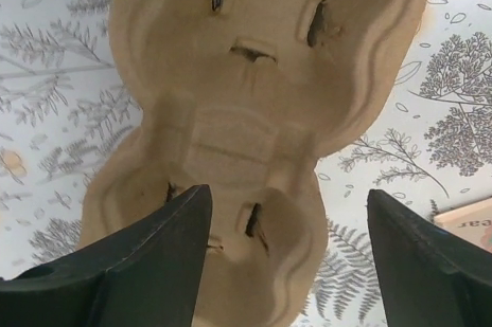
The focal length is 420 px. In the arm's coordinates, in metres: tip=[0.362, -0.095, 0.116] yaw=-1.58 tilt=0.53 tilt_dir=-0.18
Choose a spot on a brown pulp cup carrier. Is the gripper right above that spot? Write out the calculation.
Brown pulp cup carrier: pixel (268, 5)
Spot straight below the gripper: (282, 167)
Error right in the image ≈ -0.004 m
Error up in the image ≈ 0.063 m
Image right, in the arm's axes = (cos(yaw), sin(yaw)) = (cos(-1.58), sin(-1.58)) = (-0.009, -1.000)
Image up, in the arm's axes = (-sin(yaw), cos(yaw)) = (1.000, -0.009)
Move = error right * image right + error up * image up = -0.004 * (-0.009, -1.000) + 0.063 * (1.000, -0.009) = (0.063, 0.003) m
Target = tip + move = (0.362, -0.095) + (0.063, 0.003) = (0.425, -0.092) m
Distance to move = sqrt(0.063^2 + 0.003^2) = 0.063 m
Lined up (within 0.02 m)? 0.063 >= 0.02, so no
